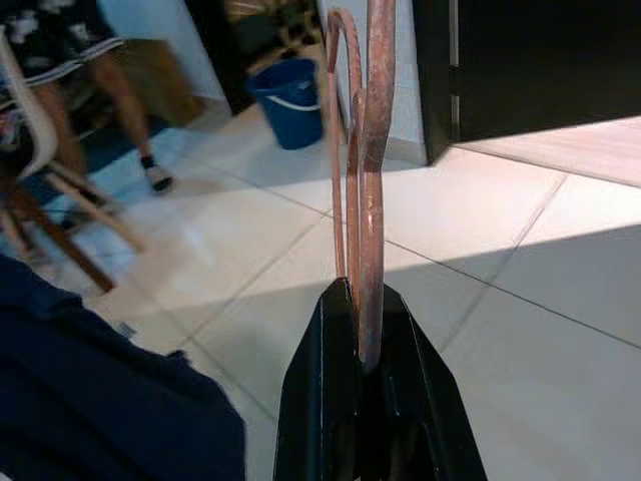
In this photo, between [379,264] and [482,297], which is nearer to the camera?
[379,264]

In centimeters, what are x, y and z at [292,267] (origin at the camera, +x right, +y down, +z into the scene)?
(-8.0, 8.3, 116.3)

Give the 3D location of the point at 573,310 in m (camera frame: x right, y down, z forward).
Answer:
(0.539, 0.154, 0.871)

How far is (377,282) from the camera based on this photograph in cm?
7.3

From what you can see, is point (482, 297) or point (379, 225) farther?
point (482, 297)

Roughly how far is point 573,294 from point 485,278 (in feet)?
0.597

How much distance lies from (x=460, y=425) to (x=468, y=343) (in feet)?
2.908

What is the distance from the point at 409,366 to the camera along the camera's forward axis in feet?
0.231

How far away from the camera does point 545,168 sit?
45.48 inches

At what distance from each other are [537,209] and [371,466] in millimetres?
1147

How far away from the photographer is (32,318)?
298mm

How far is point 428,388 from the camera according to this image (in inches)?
2.68

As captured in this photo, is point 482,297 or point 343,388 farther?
point 482,297

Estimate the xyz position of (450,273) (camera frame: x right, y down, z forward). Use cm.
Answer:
(31.6, 8.7, 100.3)

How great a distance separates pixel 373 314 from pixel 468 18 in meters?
1.219

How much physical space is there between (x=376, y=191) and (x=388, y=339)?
1.06 inches

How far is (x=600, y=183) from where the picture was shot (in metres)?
1.068

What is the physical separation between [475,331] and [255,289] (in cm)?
58.2

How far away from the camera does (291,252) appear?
1208 millimetres

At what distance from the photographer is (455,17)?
1.071 metres

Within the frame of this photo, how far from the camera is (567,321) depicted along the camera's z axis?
0.860 meters
